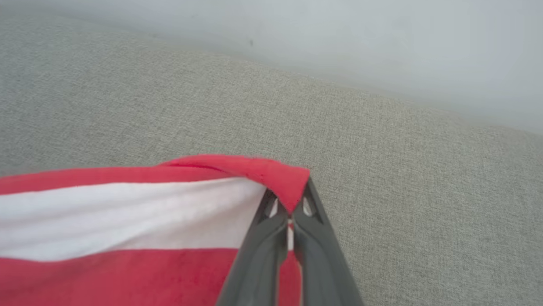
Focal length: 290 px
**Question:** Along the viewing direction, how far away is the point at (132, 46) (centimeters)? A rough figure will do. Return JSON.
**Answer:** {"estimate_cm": 31}

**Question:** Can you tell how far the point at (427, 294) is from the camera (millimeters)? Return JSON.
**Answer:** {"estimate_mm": 163}

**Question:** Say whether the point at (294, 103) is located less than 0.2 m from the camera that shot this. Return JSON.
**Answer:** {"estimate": false}

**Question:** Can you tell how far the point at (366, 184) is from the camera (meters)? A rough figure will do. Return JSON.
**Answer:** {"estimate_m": 0.21}

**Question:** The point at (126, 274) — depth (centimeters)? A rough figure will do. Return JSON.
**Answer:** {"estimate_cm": 17}

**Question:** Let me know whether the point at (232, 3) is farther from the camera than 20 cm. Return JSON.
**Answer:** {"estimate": true}

